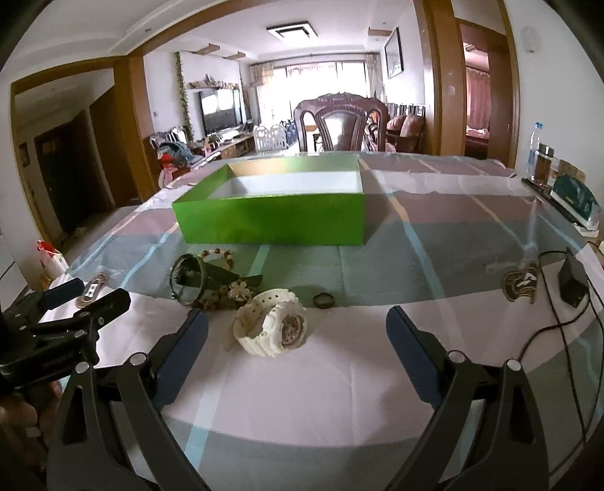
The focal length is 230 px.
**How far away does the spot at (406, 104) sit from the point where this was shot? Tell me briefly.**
I'd estimate 2.72 m.

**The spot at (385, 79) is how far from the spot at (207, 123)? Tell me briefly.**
roughly 3.92 m

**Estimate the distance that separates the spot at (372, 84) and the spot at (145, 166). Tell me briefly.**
Close to 5.24 m.

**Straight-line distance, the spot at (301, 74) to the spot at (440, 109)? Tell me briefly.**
approx 4.46 m

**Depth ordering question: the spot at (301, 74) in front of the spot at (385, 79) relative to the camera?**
No

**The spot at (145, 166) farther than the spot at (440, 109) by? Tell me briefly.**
Approximately 1.00 m.

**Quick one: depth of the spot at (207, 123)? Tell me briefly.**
Looks like 3.82 m.

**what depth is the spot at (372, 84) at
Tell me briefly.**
It's roughly 4.49 m from the lens.

